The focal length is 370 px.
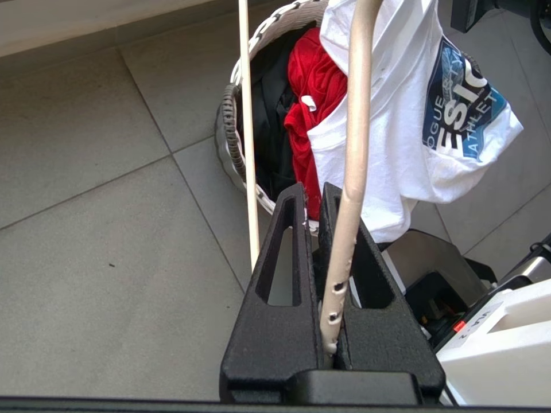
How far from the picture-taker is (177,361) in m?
0.771

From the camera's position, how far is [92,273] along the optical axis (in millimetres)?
721

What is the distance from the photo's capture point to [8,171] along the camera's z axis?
677 mm

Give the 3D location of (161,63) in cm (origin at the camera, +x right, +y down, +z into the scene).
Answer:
(-24.3, -30.5, 79.7)

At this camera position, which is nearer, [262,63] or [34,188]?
[262,63]

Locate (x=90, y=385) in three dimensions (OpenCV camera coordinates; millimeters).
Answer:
(-355, 343, 707)

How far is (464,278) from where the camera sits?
0.757 metres

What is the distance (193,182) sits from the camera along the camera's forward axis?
2.651 feet

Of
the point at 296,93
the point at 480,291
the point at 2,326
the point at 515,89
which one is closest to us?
the point at 296,93

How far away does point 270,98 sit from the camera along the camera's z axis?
1.820 feet

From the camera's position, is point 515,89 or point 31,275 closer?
point 31,275

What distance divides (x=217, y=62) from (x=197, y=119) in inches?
5.61

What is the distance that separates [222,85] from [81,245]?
17.77 inches

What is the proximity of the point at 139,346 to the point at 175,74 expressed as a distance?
1.878 ft

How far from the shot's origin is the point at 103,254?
0.730 meters

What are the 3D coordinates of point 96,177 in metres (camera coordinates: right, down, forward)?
(-0.353, -0.057, 0.734)

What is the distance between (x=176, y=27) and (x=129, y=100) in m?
0.191

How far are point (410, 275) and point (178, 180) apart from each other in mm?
507

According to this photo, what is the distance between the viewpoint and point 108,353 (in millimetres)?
722

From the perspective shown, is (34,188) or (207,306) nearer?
(34,188)

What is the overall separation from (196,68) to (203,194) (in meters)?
0.278

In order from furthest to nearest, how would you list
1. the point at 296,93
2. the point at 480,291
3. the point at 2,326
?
the point at 480,291
the point at 2,326
the point at 296,93

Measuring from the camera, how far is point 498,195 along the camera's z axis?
1168 mm
